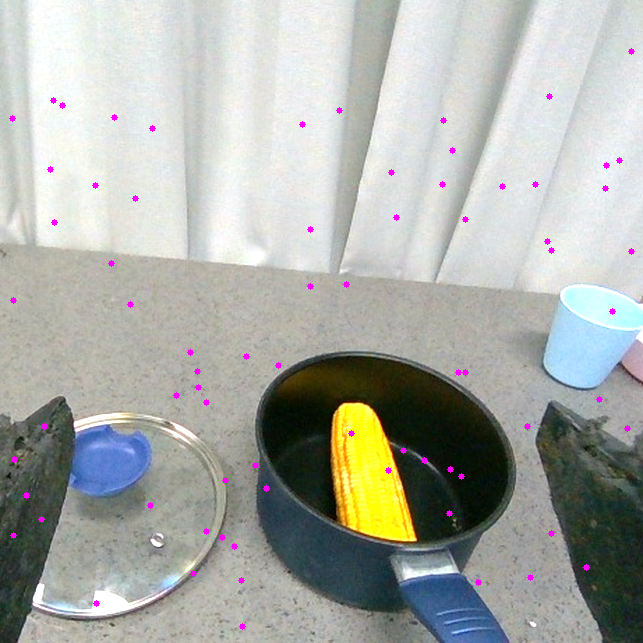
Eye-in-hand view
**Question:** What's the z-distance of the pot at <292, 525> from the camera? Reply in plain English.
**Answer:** The camera is 13.4 inches from the pot at <292, 525>.

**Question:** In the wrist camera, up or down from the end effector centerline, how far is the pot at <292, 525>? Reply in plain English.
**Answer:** Looks like 8.4 inches down.

